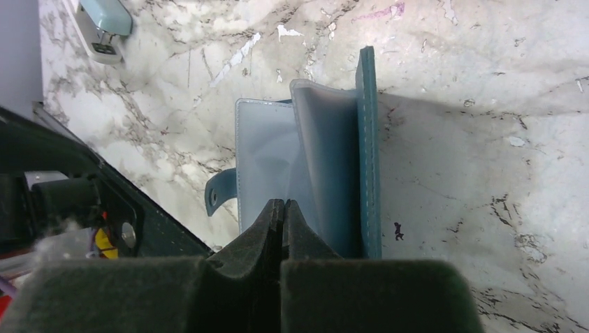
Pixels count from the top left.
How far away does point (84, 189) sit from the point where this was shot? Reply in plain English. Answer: The camera sees point (84, 189) at a depth of 34.7 centimetres.
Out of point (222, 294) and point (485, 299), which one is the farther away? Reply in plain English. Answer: Out of point (222, 294) and point (485, 299), the one further from the camera is point (485, 299).
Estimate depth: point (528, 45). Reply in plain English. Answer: Point (528, 45) appears at a camera distance of 11.2 centimetres.
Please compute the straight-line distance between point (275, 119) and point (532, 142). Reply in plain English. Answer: Measured in 3D, the distance from point (275, 119) to point (532, 142) is 10.4 centimetres.
